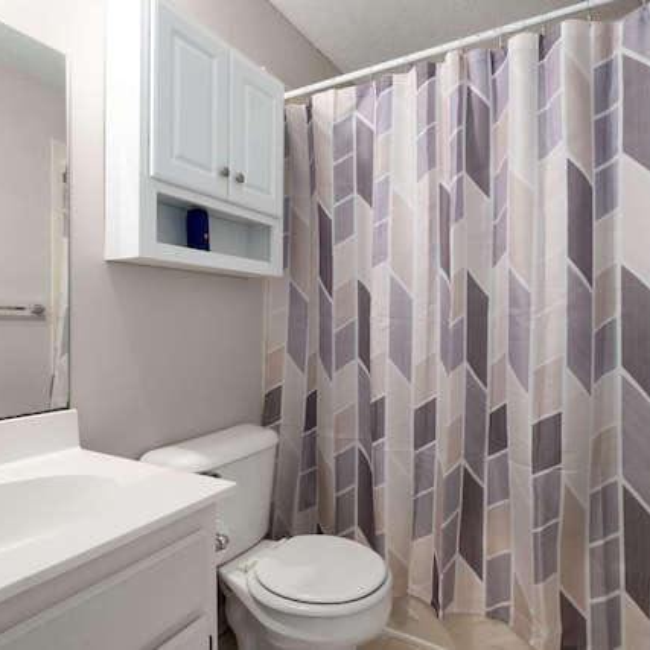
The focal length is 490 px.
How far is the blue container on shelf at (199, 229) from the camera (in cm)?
148.0
